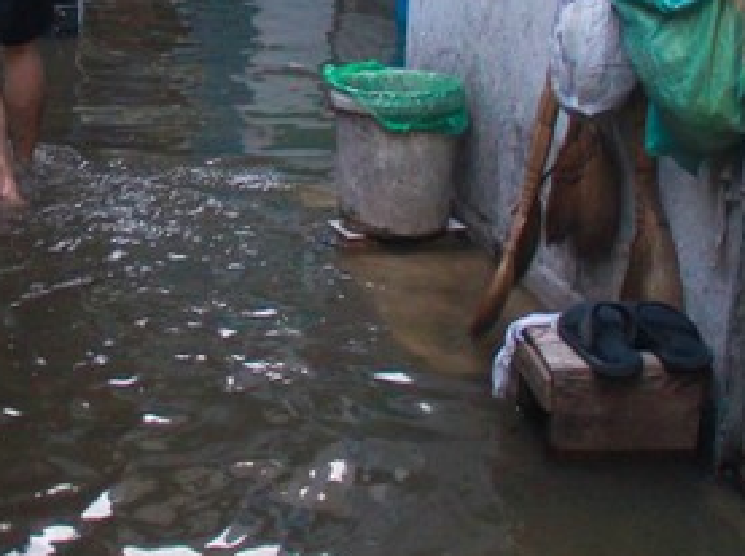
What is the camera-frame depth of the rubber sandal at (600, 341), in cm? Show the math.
Opposite edges: (557, 334), (636, 334)
Real size across the view ~ 20.9 cm
Size in pixels = 636 - 557 = 79 px
Focal length ~ 1730 px
Depth = focal length * real size / size in pixels = 1730 * 20.9 / 79 = 457.7 cm
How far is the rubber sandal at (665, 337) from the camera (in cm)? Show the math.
Opposite edges: (632, 342), (706, 342)
Real size across the view ~ 19.6 cm
Size in pixels = 706 - 632 = 74 px
Depth = focal length * real size / size in pixels = 1730 * 19.6 / 74 = 458.2 cm
